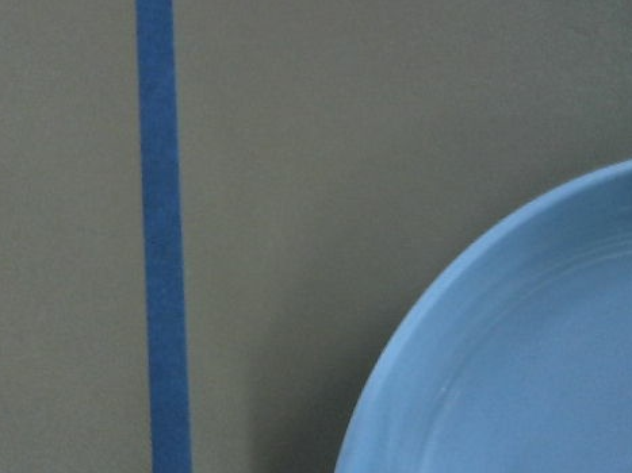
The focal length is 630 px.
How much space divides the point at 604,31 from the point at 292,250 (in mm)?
110

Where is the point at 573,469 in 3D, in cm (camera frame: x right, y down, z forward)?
(6.7, 6.1, 16.3)

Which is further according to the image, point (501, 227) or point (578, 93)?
point (578, 93)

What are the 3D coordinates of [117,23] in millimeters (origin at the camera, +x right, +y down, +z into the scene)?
(-55, -59, 175)

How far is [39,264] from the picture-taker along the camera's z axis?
166 mm

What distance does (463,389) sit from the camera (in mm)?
160

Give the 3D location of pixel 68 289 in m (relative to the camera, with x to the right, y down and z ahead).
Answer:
(-0.065, 0.014, 0.166)

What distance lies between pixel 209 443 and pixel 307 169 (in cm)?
7.8

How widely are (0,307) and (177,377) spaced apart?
50 millimetres

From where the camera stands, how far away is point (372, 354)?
16.9 centimetres

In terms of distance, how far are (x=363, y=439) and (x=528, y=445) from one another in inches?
1.94

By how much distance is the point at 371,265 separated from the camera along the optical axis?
6.76 inches

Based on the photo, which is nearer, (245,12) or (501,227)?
(501,227)

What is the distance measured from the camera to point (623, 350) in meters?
0.166

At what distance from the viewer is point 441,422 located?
0.159m

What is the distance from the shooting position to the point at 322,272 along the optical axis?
0.171 m

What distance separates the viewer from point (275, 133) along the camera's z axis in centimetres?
17.4

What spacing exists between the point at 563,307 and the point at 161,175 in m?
0.113

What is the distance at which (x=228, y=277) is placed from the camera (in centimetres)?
16.9

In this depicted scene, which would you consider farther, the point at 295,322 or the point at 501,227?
the point at 295,322
